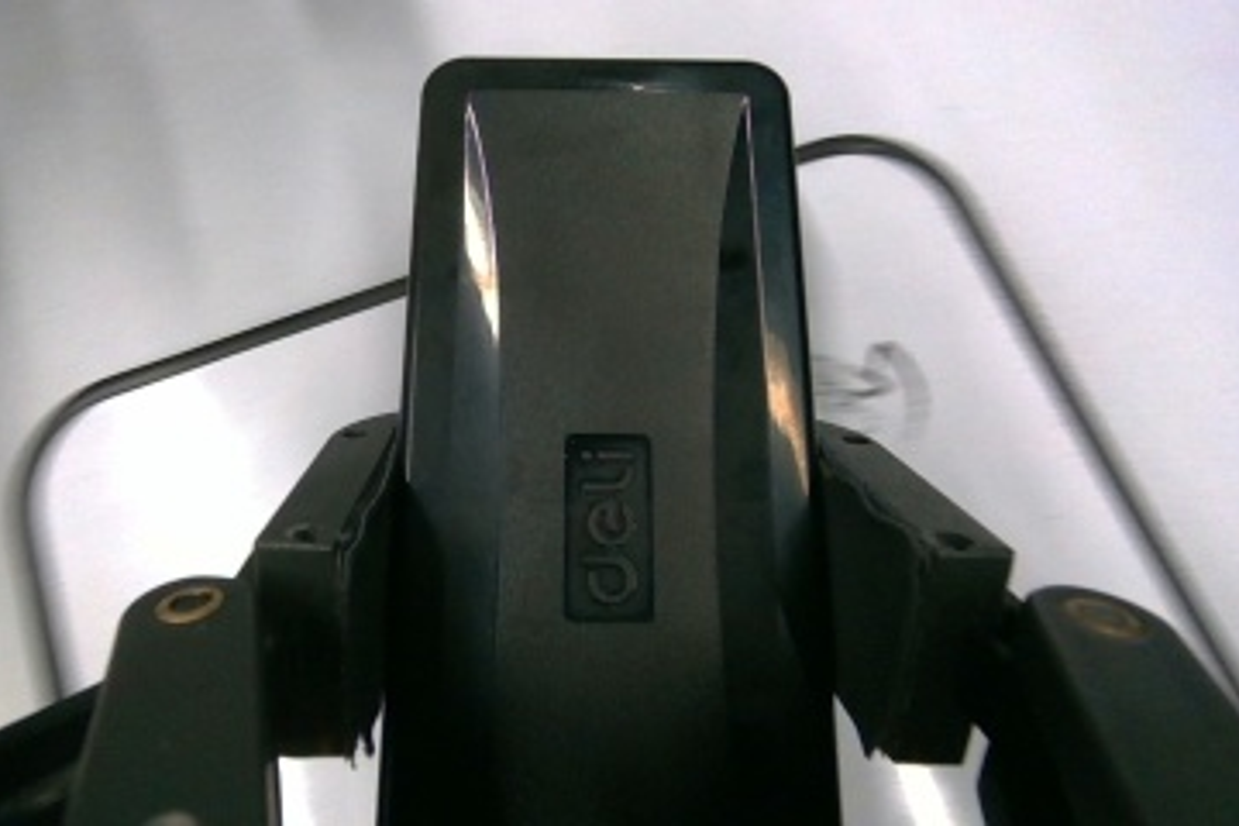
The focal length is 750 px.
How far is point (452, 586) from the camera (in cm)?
7.6
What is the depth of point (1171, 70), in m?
0.140
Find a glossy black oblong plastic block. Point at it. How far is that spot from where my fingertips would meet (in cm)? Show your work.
Where the fingertips would meet: at (577, 456), depth ≈ 11.2 cm
Glossy black oblong plastic block: at (607, 614), depth ≈ 7.4 cm
Ahead = object depth - fingertip depth = 7.4 - 11.2 = -3.8 cm
Right of the fingertips ≈ 0.0 cm
Down from the fingertips ≈ 1.4 cm
Distance = sqrt(ahead^2 + right^2 + down^2) = sqrt((-3.8)^2 + 0.0^2 + 1.4^2) = 4.0 cm
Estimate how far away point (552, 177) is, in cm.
8.5
